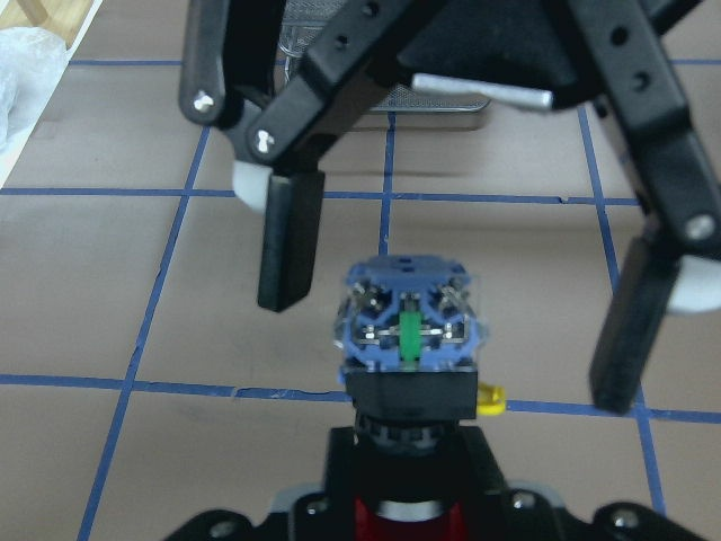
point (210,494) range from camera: 45.0 centimeters
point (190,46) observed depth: 13.0 centimeters
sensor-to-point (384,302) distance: 12.6 centimeters
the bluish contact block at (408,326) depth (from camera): 12.4 centimeters
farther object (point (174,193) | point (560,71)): Point (174,193)
